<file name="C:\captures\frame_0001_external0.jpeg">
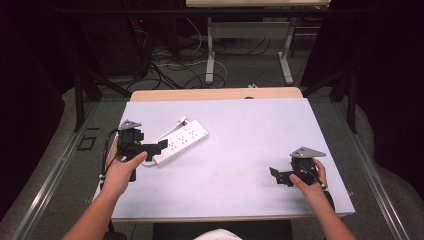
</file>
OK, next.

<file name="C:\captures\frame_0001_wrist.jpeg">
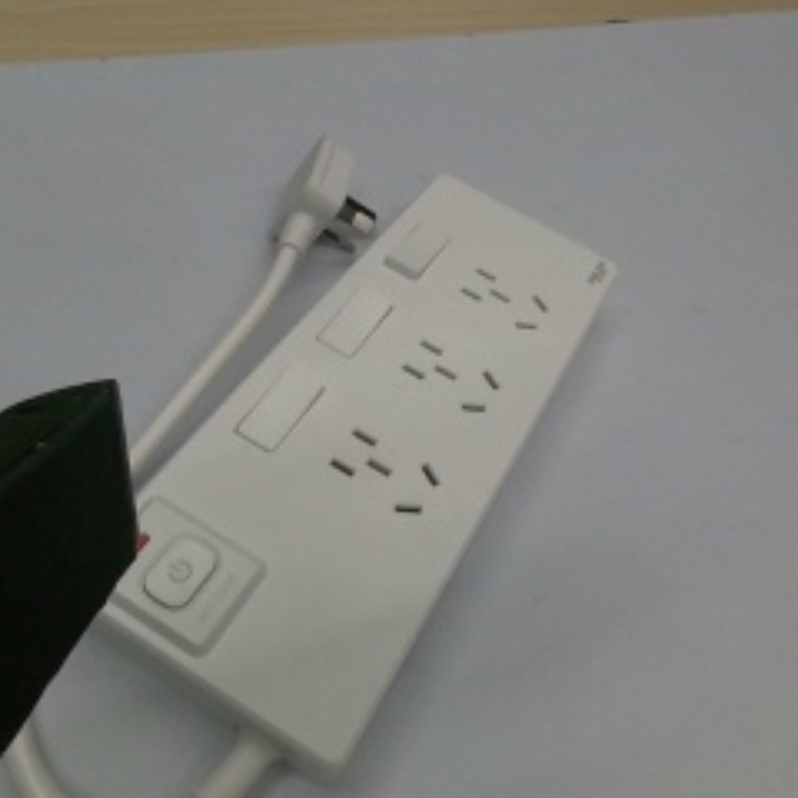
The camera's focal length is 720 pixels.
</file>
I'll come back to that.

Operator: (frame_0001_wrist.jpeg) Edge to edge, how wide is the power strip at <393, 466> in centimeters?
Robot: 8.3
